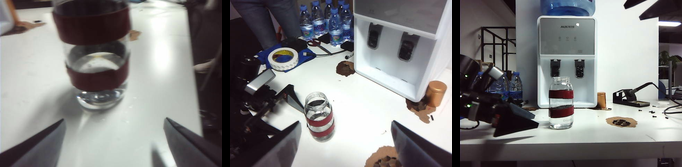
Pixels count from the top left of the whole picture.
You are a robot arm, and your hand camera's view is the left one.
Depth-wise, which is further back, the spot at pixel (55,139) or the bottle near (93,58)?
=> That's the bottle near (93,58).
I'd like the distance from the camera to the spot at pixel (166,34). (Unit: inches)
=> It's roughly 12.4 inches from the lens.
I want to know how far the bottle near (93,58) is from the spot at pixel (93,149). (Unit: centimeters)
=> Around 8.1 centimeters.
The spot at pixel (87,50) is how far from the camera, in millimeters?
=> The spot at pixel (87,50) sits about 127 millimeters away.
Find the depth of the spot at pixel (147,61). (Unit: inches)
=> The spot at pixel (147,61) sits about 9.6 inches away.
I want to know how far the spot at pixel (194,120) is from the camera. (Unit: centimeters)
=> Estimated at 16.0 centimeters.
